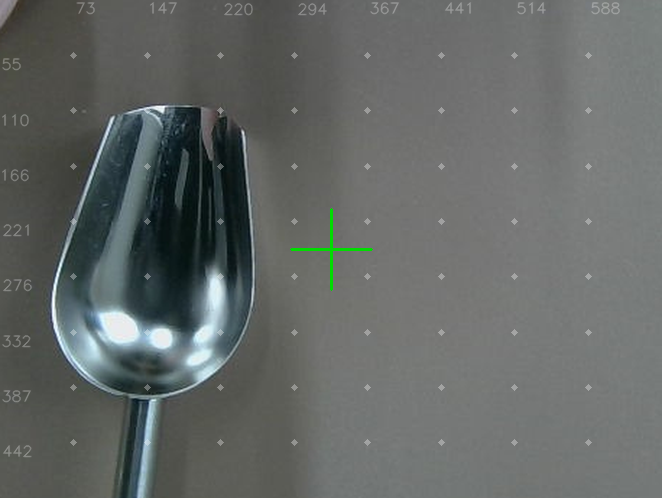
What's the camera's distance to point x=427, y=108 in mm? 353mm
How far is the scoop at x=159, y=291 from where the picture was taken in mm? 336mm
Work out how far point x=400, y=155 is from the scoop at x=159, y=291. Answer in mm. 143mm
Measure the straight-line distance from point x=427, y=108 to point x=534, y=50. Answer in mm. 64mm
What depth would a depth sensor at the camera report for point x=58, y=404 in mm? 380mm
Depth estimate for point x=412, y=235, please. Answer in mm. 358mm
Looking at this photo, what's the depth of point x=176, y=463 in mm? 378mm
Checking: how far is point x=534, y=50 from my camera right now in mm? 346mm
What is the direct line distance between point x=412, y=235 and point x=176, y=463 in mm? 181mm
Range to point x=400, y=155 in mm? 356mm
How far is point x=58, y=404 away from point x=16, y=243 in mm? 92mm
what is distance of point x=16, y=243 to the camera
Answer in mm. 375mm
